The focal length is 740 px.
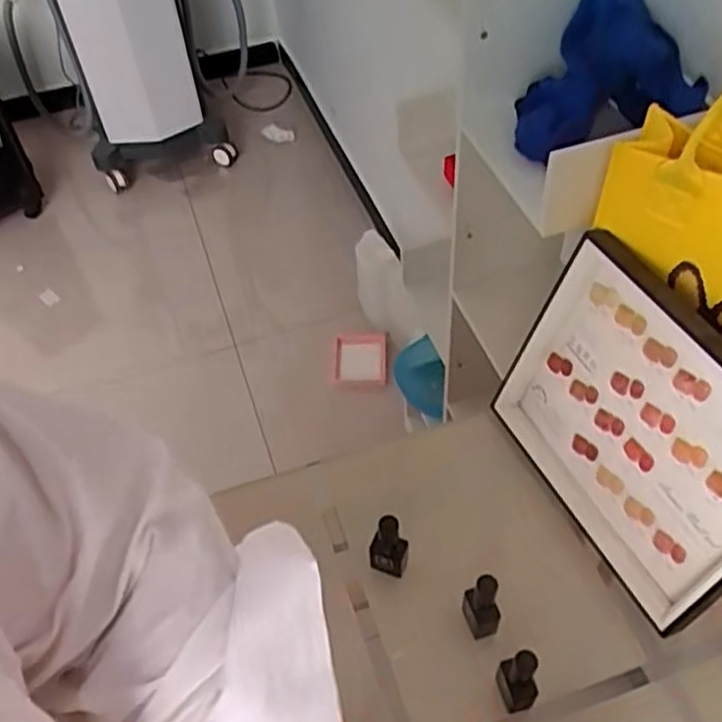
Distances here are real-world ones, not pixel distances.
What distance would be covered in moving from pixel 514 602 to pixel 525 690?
0.103 m

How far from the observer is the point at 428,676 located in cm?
62.2

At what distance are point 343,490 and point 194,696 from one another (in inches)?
16.36

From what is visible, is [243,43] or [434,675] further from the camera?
[243,43]

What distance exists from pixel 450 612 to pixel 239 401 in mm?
1163

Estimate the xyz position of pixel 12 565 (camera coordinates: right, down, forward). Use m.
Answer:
(-0.133, 0.078, 0.283)

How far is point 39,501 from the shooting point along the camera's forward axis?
0.300m

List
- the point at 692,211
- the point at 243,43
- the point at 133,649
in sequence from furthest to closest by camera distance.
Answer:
the point at 243,43 → the point at 692,211 → the point at 133,649

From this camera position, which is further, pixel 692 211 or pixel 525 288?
pixel 525 288

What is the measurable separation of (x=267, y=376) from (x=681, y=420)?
119.4 centimetres

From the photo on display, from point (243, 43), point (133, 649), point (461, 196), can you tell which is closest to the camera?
point (133, 649)

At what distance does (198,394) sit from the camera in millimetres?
1768

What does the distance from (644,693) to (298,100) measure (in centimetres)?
199.1

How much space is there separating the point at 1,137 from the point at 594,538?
1.889m

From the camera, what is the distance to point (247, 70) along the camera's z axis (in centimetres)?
234.4

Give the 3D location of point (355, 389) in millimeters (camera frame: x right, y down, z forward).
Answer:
(-12, 66, 1678)

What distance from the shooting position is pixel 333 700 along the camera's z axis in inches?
13.26

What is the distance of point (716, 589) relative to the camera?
58.2 cm

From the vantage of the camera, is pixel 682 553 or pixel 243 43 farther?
pixel 243 43

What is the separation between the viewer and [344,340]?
169.7 centimetres

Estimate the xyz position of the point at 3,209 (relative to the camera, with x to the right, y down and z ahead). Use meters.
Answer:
(-0.981, -0.416, 2.029)

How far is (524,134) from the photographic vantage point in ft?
2.528

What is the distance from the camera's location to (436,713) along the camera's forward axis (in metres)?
0.603
